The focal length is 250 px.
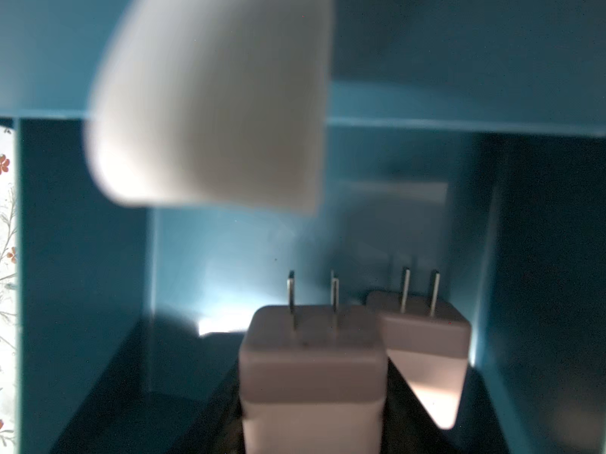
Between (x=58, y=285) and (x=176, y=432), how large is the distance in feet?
0.283

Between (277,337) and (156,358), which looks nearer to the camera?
(277,337)

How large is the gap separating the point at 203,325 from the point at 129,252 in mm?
51

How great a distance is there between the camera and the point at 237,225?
13.5 cm

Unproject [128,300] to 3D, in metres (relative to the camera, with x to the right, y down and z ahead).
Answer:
(-0.087, 0.035, 0.134)

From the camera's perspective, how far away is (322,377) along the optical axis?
2.75 inches

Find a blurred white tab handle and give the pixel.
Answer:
(207,105)

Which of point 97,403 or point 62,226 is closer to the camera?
point 62,226

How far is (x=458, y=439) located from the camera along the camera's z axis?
0.428 ft

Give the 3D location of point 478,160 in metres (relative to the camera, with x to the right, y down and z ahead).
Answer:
(0.085, -0.030, 0.118)

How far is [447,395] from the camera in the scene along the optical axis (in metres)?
0.103

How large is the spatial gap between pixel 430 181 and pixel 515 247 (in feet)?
0.147

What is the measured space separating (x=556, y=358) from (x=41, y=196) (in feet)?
0.600

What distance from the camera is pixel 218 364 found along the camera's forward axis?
0.474ft

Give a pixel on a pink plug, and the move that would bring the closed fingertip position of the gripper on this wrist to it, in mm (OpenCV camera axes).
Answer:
[308,353], offset (-5, -17, -25)

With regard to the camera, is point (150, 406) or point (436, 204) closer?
point (436, 204)

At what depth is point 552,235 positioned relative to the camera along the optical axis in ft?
0.289

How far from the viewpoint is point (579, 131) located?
4.5 cm

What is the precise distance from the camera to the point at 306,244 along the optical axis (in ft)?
0.431
